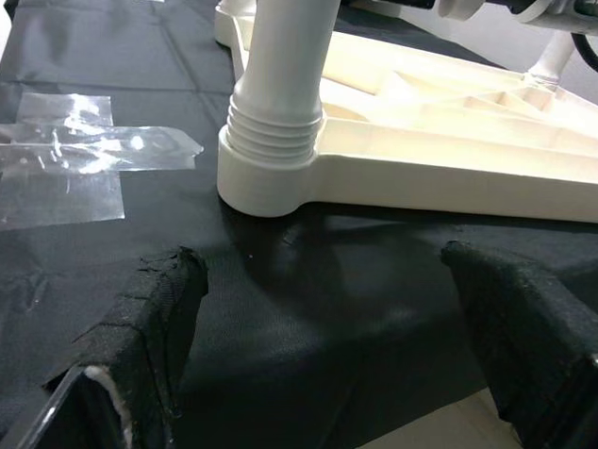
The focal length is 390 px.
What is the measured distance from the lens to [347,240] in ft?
0.72

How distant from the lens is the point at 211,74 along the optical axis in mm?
366

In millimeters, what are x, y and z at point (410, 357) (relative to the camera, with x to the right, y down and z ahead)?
(54, 64, 183)

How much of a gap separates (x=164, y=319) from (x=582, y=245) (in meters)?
0.30

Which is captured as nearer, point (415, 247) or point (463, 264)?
point (463, 264)

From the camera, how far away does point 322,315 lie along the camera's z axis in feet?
0.57

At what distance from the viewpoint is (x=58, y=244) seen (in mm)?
166

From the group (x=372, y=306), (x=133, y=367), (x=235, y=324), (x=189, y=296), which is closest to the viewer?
(x=133, y=367)

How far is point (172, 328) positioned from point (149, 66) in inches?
13.20

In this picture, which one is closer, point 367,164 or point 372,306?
point 372,306

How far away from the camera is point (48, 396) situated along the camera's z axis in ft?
0.18

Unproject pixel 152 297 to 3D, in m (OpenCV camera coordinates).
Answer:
(-0.028, 0.014, 0.072)

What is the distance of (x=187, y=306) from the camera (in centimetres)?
8.6

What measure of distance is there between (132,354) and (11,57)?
34.2cm

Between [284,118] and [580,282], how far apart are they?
21.8 cm

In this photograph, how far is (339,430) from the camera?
0.19 metres

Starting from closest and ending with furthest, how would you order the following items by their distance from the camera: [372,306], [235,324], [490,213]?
[235,324] → [372,306] → [490,213]

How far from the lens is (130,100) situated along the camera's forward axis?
0.939 ft

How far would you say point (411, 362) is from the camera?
0.19 metres

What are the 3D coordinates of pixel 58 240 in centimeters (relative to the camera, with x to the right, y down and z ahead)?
(-10.7, 0.7, 16.8)

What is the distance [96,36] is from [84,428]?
419mm

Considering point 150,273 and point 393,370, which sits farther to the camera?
point 393,370
